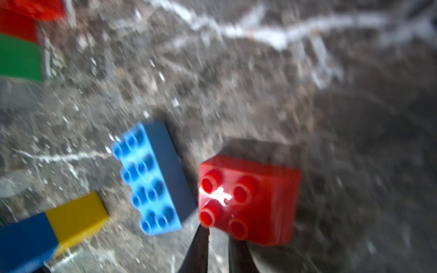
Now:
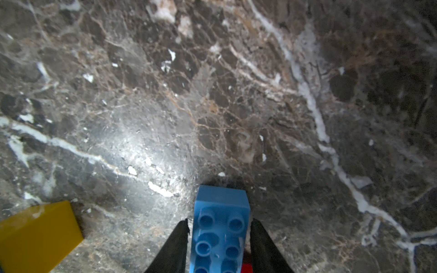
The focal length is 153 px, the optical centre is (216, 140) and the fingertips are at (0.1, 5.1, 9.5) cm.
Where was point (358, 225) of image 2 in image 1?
[292, 68]
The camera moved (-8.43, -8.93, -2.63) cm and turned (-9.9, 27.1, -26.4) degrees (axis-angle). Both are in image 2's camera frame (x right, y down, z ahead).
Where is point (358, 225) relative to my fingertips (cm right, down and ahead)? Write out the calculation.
Same point in image 1: (292, 68)
Lens distortion: small
With the camera's turn undone = (292, 68) rotated by (9.9, -27.1, 26.4) degrees = (246, 71)
Disparity in y = 71 − 225 = -154 px
Pixels from centre = 71 − 140 = -69 px
Depth = (focal length × move down − pixels from centre × move ahead) / disparity = (153 × (-8.93) − (-69) × (-2.63)) / (-154) = (-1366.29 − 181.47) / (-154) = -1547.76 / (-154) = 10.1 cm
Right of the camera ≈ 9.4 cm
Down from the camera ≈ 5.3 cm
Offset = (right, down, depth) − fingertips = (9.4, 5.3, 10.1) − (0.1, 5.1, 9.5) = (9.3, 0.2, 0.6) cm
Would closing now pinch that exact spot? no
